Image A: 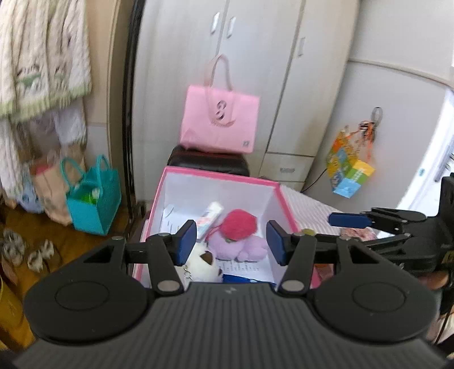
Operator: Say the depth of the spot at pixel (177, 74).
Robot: Around 82.8 cm
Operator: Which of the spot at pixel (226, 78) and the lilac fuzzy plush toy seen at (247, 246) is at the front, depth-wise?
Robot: The lilac fuzzy plush toy seen at (247, 246)
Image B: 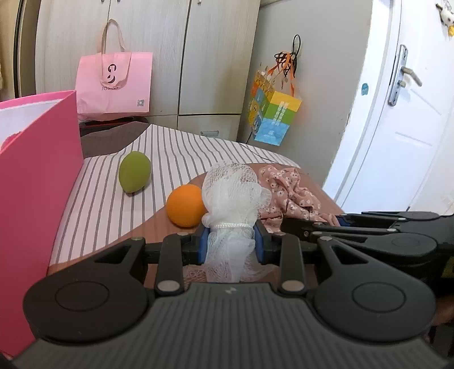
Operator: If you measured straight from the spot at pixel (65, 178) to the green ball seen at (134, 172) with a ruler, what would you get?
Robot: Around 8.8 cm
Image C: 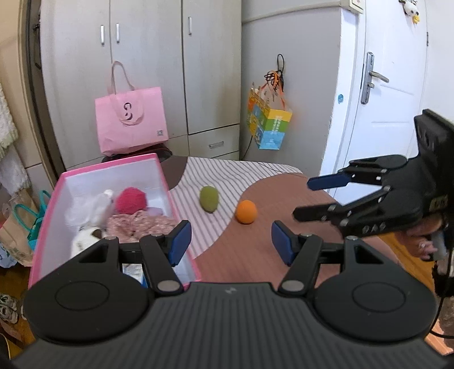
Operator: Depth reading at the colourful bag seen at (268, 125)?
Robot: Around 85.1 cm
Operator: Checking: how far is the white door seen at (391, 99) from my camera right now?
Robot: Around 75.9 cm
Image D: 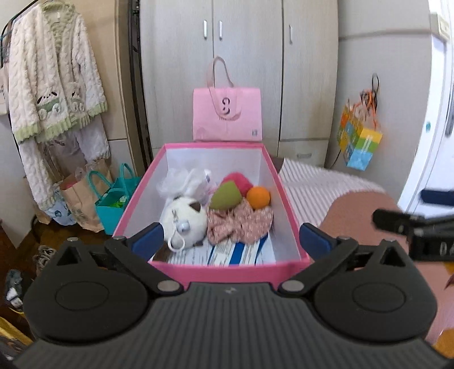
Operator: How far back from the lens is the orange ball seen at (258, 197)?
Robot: Around 34.0 cm
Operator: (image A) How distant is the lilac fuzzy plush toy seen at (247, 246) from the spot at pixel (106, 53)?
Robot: Around 103.9 cm
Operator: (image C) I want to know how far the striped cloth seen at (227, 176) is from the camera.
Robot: Around 53.8 cm
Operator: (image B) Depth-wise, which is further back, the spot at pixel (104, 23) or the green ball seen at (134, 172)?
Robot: The spot at pixel (104, 23)
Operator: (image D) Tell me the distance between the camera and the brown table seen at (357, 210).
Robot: Around 39.9 cm
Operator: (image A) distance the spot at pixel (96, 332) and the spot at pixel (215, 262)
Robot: Around 25.0 cm
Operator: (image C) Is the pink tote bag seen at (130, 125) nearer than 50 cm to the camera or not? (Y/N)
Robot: N
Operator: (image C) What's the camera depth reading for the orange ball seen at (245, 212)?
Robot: Around 37.9 cm
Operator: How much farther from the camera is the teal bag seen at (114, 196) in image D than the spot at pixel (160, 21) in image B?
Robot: 30.5 cm
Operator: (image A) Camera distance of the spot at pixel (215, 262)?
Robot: Around 27.1 cm
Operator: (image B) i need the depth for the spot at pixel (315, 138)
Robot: Around 63.8 cm
